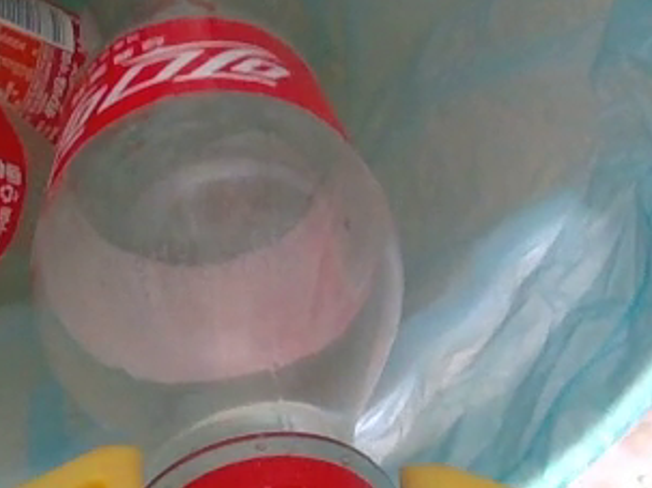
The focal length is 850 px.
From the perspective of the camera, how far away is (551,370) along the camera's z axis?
137 millimetres

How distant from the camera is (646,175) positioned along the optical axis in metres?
0.15

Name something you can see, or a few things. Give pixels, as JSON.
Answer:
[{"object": "bin", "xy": [631, 104]}, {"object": "clear bottle", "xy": [211, 252]}]

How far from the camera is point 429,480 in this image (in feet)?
0.28

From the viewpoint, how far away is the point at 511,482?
12.0cm
